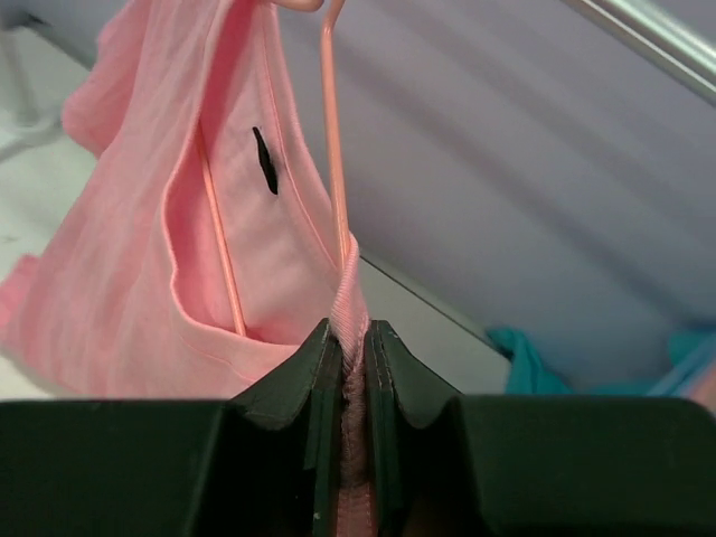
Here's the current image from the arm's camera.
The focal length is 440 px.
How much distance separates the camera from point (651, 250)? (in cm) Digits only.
50.0
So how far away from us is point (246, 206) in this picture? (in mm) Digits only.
209
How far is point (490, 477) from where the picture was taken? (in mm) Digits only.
31
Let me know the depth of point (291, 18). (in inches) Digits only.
20.4
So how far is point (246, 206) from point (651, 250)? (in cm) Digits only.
48.9
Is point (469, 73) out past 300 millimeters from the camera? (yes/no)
yes
